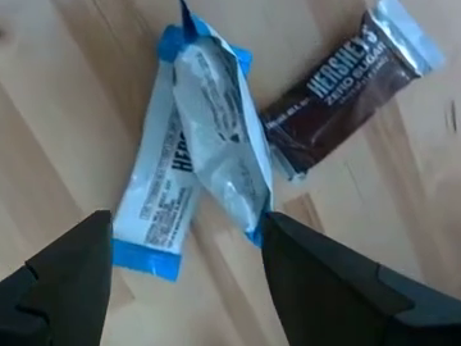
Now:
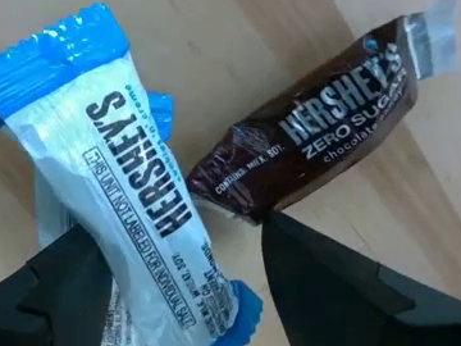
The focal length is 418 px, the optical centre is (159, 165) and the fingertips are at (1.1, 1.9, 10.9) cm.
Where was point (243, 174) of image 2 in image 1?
[287, 119]
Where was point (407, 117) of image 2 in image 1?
[397, 95]
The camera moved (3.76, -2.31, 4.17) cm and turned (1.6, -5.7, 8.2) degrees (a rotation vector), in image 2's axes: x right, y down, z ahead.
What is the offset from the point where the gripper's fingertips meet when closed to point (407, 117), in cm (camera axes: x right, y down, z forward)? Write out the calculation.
Same point in image 1: (397, 95)
Lens distortion: small
Without the rotation = (397, 95) rotated by (-1.6, 5.7, -8.2) degrees = (441, 65)
Parallax in y = 65 - 117 = -52 px
Pixels from centre = 65 - 165 = -100 px
Depth = (focal length * move down - pixels from centre * move ahead) / parallax = (418 * (-2.31) - (-100) * 4.17) / (-52) = (-965.58 - (-417)) / (-52) = -548.58 / (-52) = 10.5 cm
Right of the camera = (x - centre x) * depth / focal length = (407 - 159) * 10.5 / 418 = 6.2 cm
Down from the camera = (y - centre y) * depth / focal length = (117 - 165) * 10.5 / 418 = -1.2 cm
From the fingertips = (right, down, depth) - fingertips = (6.2, -1.2, 10.5) - (1.1, 1.9, 10.9) = (5.1, -3.1, -0.4) cm
Between the fingers? no
